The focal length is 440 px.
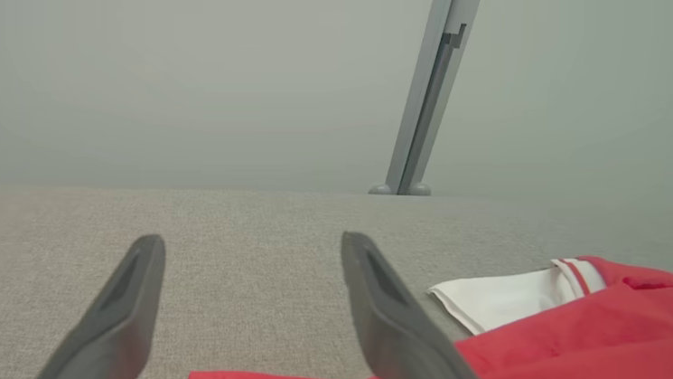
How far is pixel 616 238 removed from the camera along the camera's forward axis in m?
0.46

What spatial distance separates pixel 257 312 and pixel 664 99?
85.9 centimetres

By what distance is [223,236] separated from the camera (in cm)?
33.2

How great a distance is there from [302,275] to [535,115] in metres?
0.62

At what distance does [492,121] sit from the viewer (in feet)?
2.55

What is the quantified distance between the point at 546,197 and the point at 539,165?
77 millimetres

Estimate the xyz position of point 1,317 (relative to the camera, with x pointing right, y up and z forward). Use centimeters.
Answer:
(-18.6, -7.2, 22.0)

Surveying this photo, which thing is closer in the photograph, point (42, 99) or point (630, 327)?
point (630, 327)

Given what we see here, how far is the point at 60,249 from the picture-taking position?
0.926 feet

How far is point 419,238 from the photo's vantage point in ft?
1.25

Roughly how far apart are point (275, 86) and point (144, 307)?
0.58 metres

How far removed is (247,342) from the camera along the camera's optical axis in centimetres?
24.1

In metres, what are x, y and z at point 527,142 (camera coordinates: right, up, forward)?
(0.318, 0.079, 0.815)

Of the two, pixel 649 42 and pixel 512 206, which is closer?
pixel 512 206

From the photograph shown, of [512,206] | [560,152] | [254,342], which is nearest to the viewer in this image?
[254,342]

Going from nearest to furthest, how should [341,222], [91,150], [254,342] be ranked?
1. [254,342]
2. [341,222]
3. [91,150]

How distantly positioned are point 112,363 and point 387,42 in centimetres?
64.3

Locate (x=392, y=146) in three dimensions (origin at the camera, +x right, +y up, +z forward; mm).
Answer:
(88, 69, 746)

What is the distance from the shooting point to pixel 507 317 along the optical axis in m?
0.29

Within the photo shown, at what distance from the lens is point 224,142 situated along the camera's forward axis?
0.65m

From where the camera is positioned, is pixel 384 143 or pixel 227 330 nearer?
pixel 227 330

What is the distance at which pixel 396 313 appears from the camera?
8.3cm

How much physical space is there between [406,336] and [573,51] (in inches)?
31.24
